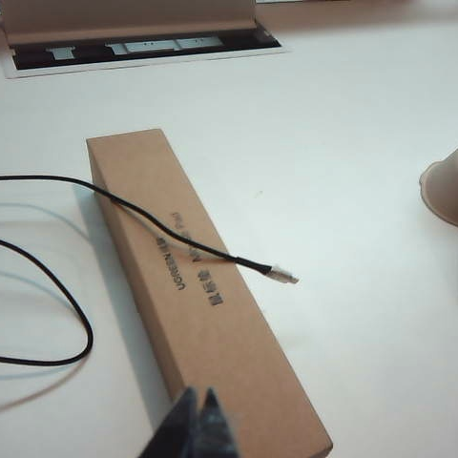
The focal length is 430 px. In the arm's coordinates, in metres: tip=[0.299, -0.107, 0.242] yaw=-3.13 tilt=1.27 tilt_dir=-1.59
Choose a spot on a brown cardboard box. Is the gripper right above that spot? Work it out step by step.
Brown cardboard box: pixel (206, 305)
Going straight down, the gripper lands: below the picture
Error right in the picture ≈ 0.002 m
Error up in the picture ≈ 0.122 m
Picture right, in the arm's axes = (cos(yaw), sin(yaw)) = (cos(-3.13), sin(-3.13)) = (-1.000, -0.012)
Picture up, in the arm's axes = (-sin(yaw), cos(yaw)) = (0.012, -1.000)
Move = error right × picture right + error up × picture up = 0.002 × (-1.000, -0.012) + 0.122 × (0.012, -1.000) = (-0.001, -0.122) m
Target = tip + move = (0.299, -0.107) + (-0.001, -0.122) = (0.298, -0.229) m
Length of the move = √((-0.001)² + (-0.122)²) = 0.122 m
Lined up (within 0.02 m)? 0.122 ≥ 0.02, so no
